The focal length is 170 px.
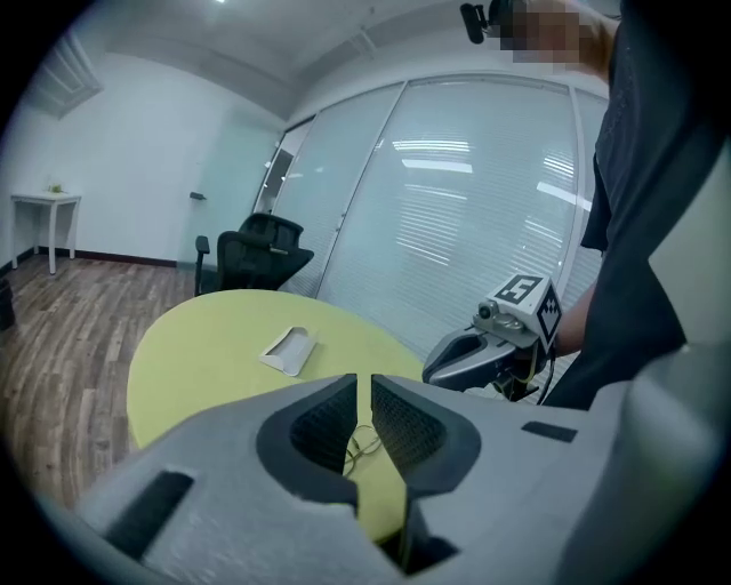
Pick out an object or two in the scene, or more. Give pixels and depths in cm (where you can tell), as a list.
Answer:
- case [286, 350]: 38.2 cm
- glasses [361, 447]

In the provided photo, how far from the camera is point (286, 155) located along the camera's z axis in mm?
2041

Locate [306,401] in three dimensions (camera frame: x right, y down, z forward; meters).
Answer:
(-0.027, 0.054, 0.073)

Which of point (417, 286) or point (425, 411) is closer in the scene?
point (425, 411)

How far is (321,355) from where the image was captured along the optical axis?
43.3 cm

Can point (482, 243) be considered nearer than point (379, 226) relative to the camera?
Yes

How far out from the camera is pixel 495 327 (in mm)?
179

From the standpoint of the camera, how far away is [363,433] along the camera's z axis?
0.256 m

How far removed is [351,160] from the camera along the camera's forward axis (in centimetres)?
101.2

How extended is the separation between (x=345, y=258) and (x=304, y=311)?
0.438 m

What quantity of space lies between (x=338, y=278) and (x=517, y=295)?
0.885 m

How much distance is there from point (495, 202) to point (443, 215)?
0.720 feet

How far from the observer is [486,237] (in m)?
0.569

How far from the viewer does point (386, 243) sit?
32.36 inches

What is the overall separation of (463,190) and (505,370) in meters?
0.754

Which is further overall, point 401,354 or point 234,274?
point 234,274

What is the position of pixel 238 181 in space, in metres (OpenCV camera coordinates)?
(-1.682, -1.485, 1.781)

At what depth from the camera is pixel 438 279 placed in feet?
2.212
